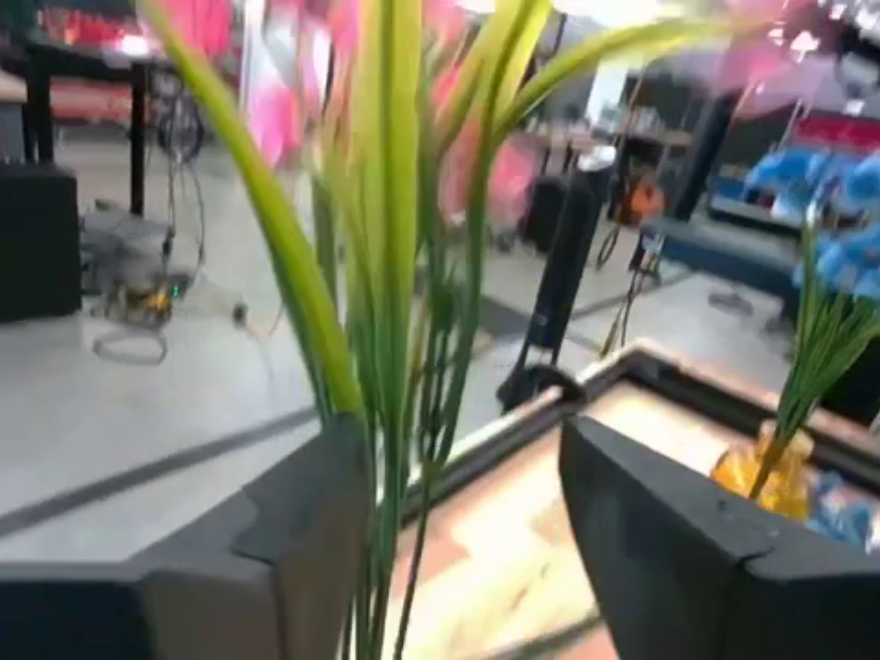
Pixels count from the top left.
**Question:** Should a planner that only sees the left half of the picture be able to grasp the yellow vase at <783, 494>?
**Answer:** No.

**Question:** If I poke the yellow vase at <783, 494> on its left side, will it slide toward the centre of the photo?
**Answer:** No.

